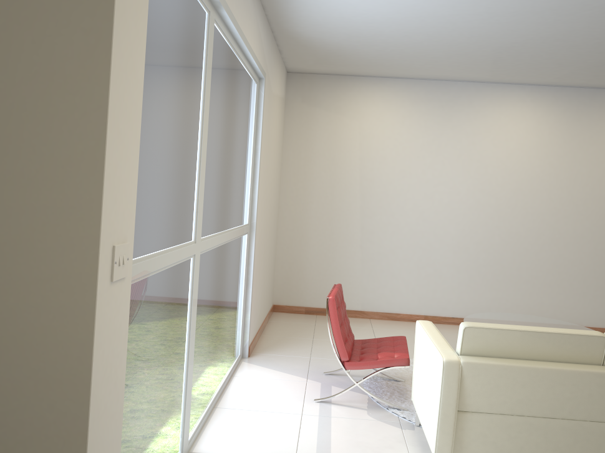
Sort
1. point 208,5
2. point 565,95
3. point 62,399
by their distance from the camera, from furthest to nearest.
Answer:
point 565,95 > point 208,5 > point 62,399

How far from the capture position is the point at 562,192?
23.3 feet

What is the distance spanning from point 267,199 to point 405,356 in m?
2.48

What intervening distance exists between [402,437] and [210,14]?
2960 mm

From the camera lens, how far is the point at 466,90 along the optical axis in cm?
711

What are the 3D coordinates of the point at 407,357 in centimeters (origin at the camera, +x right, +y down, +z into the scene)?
(79, 98, 422)

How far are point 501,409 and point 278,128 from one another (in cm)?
439

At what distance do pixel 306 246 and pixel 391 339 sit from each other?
271 cm

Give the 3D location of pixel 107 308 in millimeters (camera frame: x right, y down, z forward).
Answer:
(-557, 234, 1603)

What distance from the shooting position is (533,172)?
711 centimetres

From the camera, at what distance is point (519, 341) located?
9.98 ft

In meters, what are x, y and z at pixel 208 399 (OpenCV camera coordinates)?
(-0.65, 1.20, 3.91)

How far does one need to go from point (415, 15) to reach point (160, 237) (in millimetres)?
3295

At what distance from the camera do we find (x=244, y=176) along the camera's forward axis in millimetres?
4758

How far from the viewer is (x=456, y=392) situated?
9.93ft

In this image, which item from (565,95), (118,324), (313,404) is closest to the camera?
(118,324)

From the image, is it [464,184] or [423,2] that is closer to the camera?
[423,2]

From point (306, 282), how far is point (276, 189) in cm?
136

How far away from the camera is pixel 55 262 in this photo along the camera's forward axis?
1.52 meters

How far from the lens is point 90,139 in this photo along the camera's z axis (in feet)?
4.92

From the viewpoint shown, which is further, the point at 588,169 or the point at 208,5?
the point at 588,169

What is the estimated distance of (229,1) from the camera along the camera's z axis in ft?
11.0

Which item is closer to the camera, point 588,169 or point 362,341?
point 362,341
